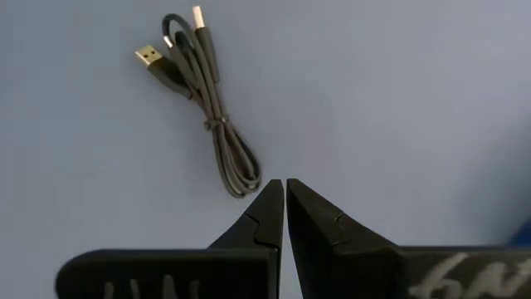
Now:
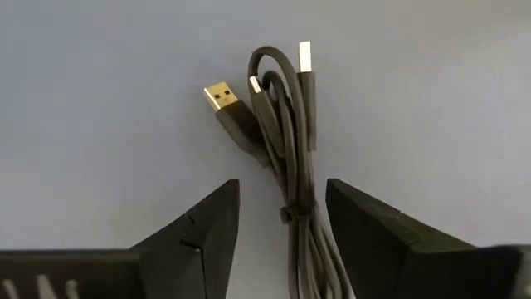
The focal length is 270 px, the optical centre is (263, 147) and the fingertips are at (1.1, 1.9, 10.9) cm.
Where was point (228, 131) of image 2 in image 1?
[159, 79]
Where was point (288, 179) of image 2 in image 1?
[204, 102]
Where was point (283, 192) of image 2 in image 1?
[204, 111]
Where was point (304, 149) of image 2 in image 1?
[209, 80]
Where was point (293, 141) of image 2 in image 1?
[201, 76]
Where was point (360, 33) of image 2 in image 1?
out of view
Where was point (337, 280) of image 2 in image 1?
[249, 161]
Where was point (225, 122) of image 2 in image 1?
[155, 73]
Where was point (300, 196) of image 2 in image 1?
[215, 111]
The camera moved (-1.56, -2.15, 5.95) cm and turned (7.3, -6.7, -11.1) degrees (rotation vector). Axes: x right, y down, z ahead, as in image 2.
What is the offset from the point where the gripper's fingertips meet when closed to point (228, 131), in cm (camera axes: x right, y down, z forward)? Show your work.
Match in image 1: (159, 79)
Lens distortion: small
Corrected for the turn = (159, 79) rotated by (-7.3, 6.7, 11.1) degrees = (207, 102)
Disparity in y = 102 - 131 = -29 px
Pixels from centre = 102 - 147 = -45 px
Depth = (focal length * move down - pixels from centre * move ahead) / disparity = (270 * (-2.15) - (-45) * 5.95) / (-29) = (-580.5 - (-267.75)) / (-29) = -312.75 / (-29) = 10.8 cm
Right of the camera = (x - centre x) * depth / focal length = (228 - 263) * 10.8 / 270 = -1.4 cm
Down from the camera = (y - centre y) * depth / focal length = (131 - 147) * 10.8 / 270 = -0.6 cm
From the fingertips = (right, down, depth) - fingertips = (-1.4, -0.6, 10.8) - (1.1, 1.9, 10.9) = (-2.5, -2.5, -0.1) cm
Between the fingers? no
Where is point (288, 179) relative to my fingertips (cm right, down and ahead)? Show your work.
Match in image 1: (204, 102)
Lens distortion: small
Corrected for the turn = (204, 102) rotated by (-7.3, 6.7, 11.1) degrees = (243, 130)
Disparity in y = 130 - 179 = -49 px
Pixels from centre = 130 - 147 = -17 px
Depth = (focal length * move down - pixels from centre * move ahead) / disparity = (270 * (-2.15) - (-17) * 5.95) / (-49) = (-580.5 - (-101.15)) / (-49) = -479.35 / (-49) = 9.8 cm
Right of the camera = (x - centre x) * depth / focal length = (288 - 263) * 9.8 / 270 = 0.9 cm
Down from the camera = (y - centre y) * depth / focal length = (179 - 147) * 9.8 / 270 = 1.2 cm
From the fingertips = (right, down, depth) - fingertips = (0.9, 1.2, 9.8) - (1.1, 1.9, 10.9) = (-0.2, -0.7, -1.1) cm
Between the fingers? maybe
